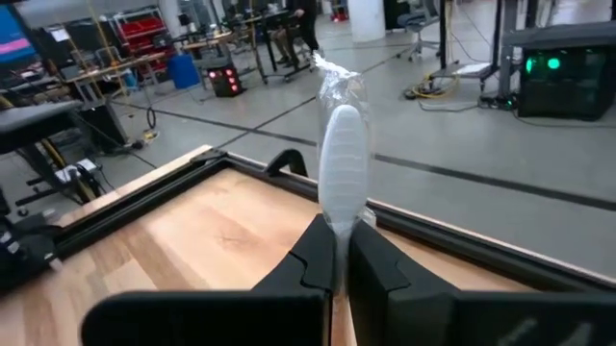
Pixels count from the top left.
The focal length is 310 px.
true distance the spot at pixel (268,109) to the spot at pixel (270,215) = 12 feet
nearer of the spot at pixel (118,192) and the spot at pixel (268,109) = the spot at pixel (118,192)
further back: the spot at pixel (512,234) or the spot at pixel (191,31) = the spot at pixel (191,31)
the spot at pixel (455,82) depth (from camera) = 11 feet
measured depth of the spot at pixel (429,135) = 8 feet
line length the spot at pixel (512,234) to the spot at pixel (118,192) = 5 feet
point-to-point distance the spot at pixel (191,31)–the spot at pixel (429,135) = 15 feet
